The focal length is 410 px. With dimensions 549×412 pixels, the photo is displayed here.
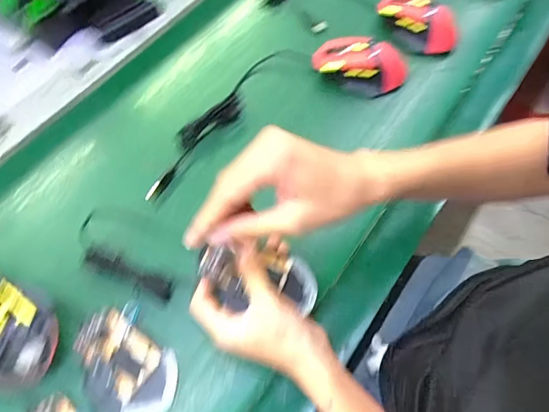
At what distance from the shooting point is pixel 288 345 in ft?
1.094

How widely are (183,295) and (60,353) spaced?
0.124 metres

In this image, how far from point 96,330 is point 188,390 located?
10.2 centimetres

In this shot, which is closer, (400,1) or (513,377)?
(513,377)

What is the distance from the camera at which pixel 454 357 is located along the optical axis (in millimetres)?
379

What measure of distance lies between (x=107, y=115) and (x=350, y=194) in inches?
36.42

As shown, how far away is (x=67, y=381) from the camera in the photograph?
37.9 centimetres

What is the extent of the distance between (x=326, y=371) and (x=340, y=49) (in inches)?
15.45

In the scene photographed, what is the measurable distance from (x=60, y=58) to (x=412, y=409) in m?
0.599

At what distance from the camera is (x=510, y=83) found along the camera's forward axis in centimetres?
55.8

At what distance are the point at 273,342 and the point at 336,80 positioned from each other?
341 mm

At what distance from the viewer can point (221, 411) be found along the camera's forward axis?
360 mm

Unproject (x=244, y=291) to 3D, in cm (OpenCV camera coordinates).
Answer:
(-2.6, 7.4, 35.5)

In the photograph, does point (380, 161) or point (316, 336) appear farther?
point (316, 336)

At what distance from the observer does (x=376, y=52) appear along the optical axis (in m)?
0.527

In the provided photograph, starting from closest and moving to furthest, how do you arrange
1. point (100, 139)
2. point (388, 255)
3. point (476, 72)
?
point (388, 255) < point (476, 72) < point (100, 139)

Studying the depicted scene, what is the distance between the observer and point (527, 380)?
12.21 inches

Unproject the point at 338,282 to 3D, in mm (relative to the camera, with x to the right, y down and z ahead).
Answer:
(68, 81, 431)

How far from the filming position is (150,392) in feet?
1.220

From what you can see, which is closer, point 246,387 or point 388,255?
point 246,387

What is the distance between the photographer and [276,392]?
1.201 ft

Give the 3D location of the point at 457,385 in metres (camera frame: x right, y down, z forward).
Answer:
(0.163, 0.159, 0.362)

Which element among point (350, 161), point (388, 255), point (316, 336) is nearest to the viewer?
point (350, 161)
